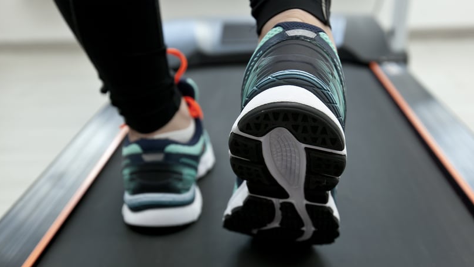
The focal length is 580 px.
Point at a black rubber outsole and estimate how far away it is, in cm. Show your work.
Position in the image: (271, 188)
Edge pixels: (282, 241), (291, 102)
Apparent size = sqrt((291 - 282)^2 + (241 - 102)^2) = 139 px
True size: about 14.0 cm
Depth = focal length * true size / apparent size = 580 * 14.0 / 139 = 58.4 cm
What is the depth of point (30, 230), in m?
0.809
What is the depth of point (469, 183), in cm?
90.1
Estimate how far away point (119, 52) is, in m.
0.642
